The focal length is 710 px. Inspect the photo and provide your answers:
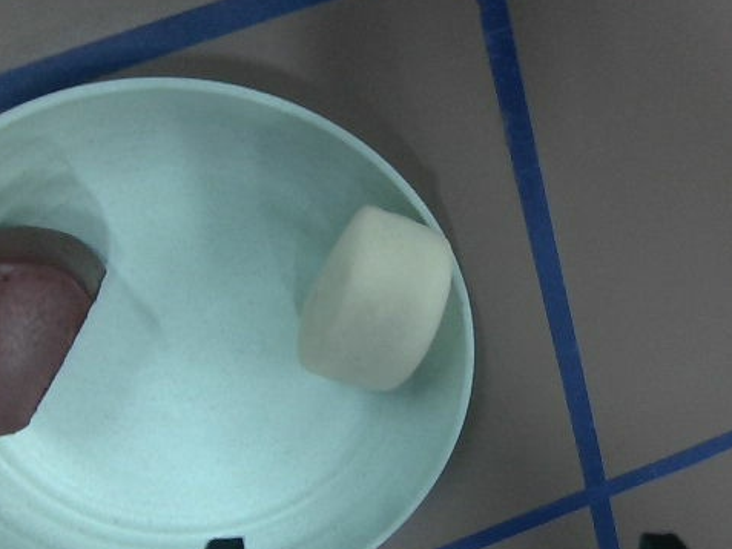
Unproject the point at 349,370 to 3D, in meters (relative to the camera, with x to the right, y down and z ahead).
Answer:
(-0.005, 0.030, 0.223)

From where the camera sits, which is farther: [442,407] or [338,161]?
[442,407]

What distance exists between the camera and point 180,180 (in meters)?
0.236

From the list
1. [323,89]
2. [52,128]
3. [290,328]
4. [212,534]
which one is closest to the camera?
[52,128]

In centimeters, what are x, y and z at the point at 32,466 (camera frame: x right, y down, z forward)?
(-12.2, 7.0, 26.0)

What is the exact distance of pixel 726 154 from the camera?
0.273m

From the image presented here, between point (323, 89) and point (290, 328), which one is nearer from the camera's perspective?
point (323, 89)

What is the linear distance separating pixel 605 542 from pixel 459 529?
76 millimetres

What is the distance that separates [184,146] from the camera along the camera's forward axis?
230mm

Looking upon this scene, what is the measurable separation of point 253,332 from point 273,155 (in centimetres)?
6.6

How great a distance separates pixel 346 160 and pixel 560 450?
16.7 cm

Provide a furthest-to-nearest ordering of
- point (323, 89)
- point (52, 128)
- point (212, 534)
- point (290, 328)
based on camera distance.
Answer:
point (212, 534), point (290, 328), point (323, 89), point (52, 128)

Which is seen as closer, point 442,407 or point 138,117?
point 138,117

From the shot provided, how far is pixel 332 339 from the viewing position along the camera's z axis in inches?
8.48

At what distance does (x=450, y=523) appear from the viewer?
31.2 centimetres

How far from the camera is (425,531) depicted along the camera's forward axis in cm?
31.1

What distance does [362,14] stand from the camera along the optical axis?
23.2cm

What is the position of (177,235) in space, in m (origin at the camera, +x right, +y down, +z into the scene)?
(-0.064, -0.013, 0.242)

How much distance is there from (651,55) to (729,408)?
166 millimetres

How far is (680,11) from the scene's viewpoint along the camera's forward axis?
25.0 centimetres

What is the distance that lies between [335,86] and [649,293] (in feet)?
0.503

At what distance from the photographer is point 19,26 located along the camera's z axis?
0.216 metres

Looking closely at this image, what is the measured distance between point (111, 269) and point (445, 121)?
0.410 feet
